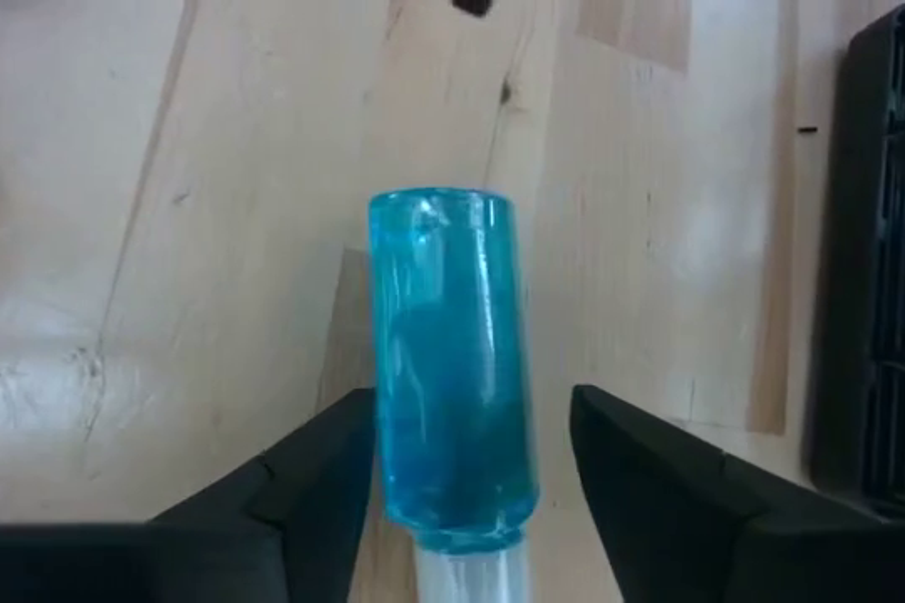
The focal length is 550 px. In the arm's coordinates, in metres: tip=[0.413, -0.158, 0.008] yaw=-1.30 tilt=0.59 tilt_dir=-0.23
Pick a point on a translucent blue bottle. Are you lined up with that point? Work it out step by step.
Translucent blue bottle: at (453, 396)
Going straight down, the gripper lands at: (479, 401)
Error right in the image ≈ -0.011 m
Error up in the image ≈ 0.001 m
Image right, in the arm's axes = (cos(yaw), sin(yaw)) = (cos(-1.30), sin(-1.30)) = (0.267, -0.964)
Image up, in the arm's axes = (-sin(yaw), cos(yaw)) = (0.964, 0.267)
Move = error right × image right + error up × image up = -0.011 × (0.267, -0.964) + 0.001 × (0.964, 0.267) = (-0.002, 0.011) m
Target = tip + move = (0.413, -0.158) + (-0.002, 0.011) = (0.411, -0.147) m
Length of the move = √((-0.002)² + 0.011²) = 0.011 m
Lined up (within 0.02 m)? 0.011 < 0.02, so yes
